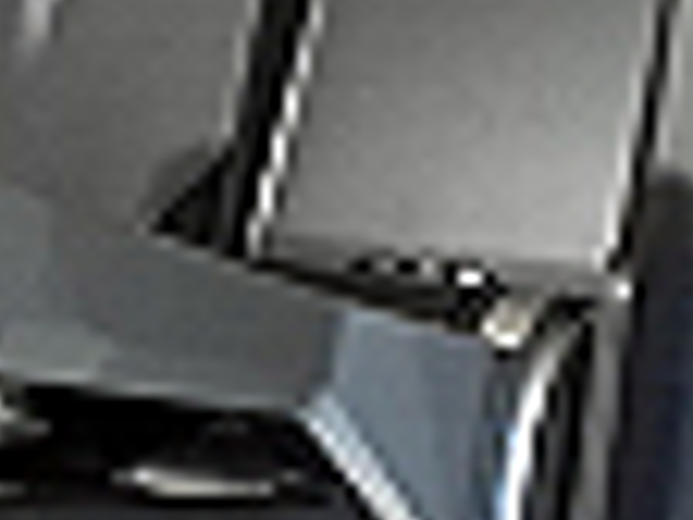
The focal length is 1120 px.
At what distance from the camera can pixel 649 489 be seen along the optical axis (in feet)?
1.233

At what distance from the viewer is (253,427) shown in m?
0.318

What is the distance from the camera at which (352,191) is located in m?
0.522

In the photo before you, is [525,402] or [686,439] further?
[686,439]

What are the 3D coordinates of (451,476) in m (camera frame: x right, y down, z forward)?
(0.031, 0.065, 0.328)

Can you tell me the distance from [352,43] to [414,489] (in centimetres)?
28.6

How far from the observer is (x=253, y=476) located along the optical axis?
33.3cm

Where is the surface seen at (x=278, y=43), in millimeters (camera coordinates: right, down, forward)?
(-31, -103, 540)

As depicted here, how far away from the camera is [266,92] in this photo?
537mm

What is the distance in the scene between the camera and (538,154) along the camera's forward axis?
1.577 ft

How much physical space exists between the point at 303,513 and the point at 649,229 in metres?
0.171

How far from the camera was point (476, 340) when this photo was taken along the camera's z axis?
334 mm

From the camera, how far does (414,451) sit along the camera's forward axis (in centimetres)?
31.3

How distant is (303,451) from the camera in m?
0.315

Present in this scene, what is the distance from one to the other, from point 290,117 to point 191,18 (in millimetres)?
66

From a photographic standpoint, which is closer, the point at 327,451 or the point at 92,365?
the point at 92,365

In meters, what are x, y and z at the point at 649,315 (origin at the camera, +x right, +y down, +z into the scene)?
(0.105, 0.019, 0.382)

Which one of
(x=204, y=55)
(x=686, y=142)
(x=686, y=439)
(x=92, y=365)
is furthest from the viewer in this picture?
(x=204, y=55)

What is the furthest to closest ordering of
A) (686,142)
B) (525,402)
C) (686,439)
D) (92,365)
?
(686,142), (686,439), (525,402), (92,365)

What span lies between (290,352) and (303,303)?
0.014m

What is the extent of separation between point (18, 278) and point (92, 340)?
22 millimetres

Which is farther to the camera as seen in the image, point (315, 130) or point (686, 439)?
point (315, 130)

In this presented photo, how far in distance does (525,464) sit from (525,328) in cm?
4.5
